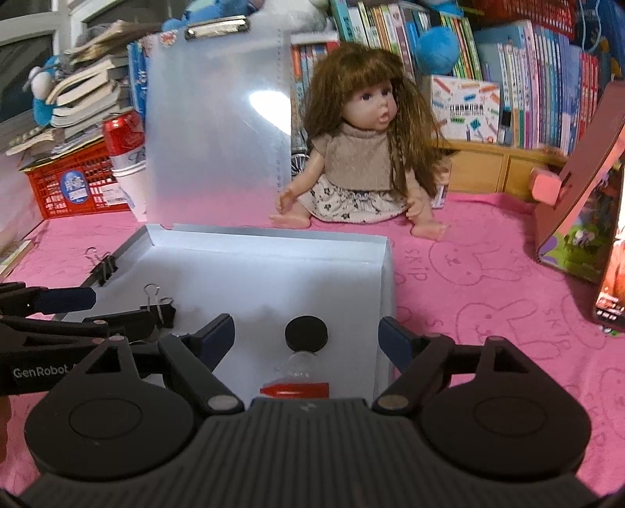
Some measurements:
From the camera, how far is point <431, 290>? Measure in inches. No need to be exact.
10in or so.
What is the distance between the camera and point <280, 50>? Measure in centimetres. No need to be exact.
Roughly 34cm.
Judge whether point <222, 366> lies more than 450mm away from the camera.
no
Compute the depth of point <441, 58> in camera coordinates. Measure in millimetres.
Close to 316mm.
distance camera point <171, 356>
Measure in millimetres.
Approximately 73mm.
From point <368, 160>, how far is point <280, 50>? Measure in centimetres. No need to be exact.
approx 21cm
